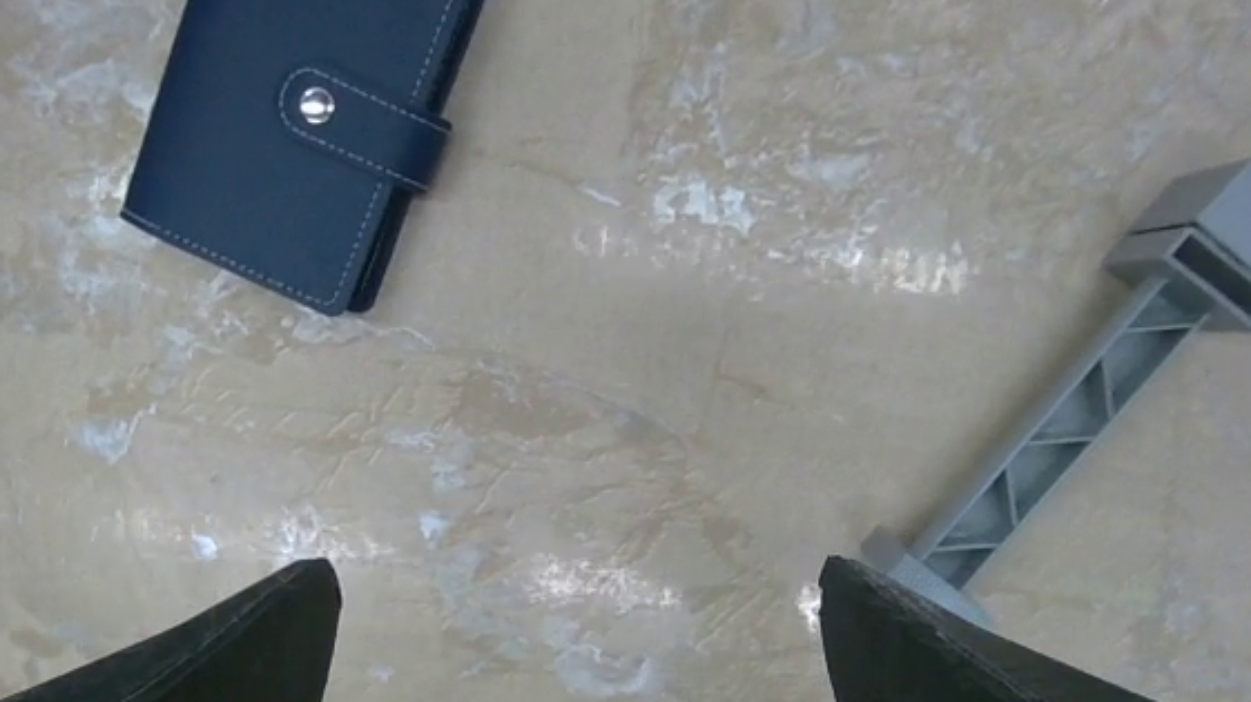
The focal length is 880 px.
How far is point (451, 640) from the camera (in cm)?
28.3
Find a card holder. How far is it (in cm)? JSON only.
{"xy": [295, 132], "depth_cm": 23.7}
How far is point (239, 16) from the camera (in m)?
0.237
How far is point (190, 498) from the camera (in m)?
0.283
